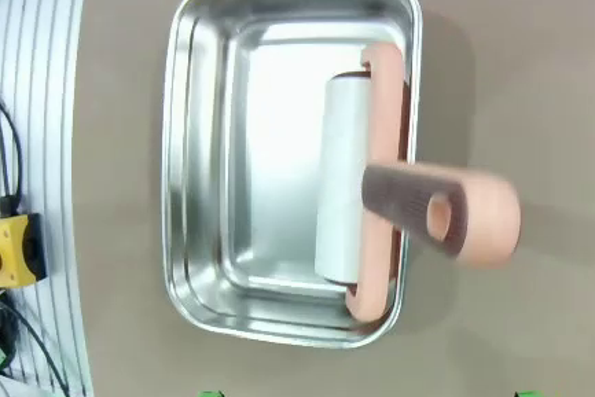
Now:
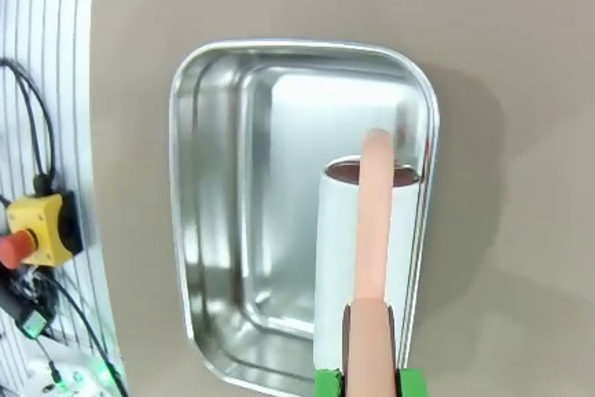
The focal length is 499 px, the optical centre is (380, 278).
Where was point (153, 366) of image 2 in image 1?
[121, 360]
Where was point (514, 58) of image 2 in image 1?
[476, 3]
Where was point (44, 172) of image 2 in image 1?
[11, 193]
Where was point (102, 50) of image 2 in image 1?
[91, 29]
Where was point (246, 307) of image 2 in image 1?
[226, 265]
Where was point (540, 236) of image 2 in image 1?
[516, 162]
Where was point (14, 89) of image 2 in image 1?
out of view
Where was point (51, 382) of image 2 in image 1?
out of view
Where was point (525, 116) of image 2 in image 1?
[490, 51]
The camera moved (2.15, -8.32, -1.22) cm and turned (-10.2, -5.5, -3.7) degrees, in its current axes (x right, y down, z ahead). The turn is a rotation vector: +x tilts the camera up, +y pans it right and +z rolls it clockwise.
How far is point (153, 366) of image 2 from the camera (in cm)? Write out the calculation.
In image 1: (121, 360)
Lens distortion: too large to triangulate
Depth: about 37.3 cm
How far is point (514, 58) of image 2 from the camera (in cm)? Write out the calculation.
In image 1: (476, 3)
Lens distortion: too large to triangulate
Depth: about 22.2 cm
